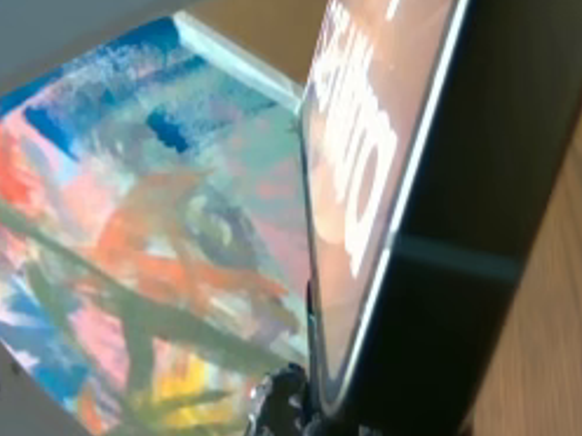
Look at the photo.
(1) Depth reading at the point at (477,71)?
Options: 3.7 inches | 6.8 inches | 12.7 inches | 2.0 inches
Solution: 2.0 inches
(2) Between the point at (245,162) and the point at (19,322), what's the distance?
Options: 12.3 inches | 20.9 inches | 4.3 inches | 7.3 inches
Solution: 20.9 inches
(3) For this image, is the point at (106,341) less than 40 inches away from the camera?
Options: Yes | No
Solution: No
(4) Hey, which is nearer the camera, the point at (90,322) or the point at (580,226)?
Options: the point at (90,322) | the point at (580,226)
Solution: the point at (580,226)
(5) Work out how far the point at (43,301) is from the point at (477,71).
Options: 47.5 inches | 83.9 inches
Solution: 47.5 inches
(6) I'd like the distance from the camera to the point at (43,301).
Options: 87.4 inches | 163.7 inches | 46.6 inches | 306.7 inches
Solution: 46.6 inches
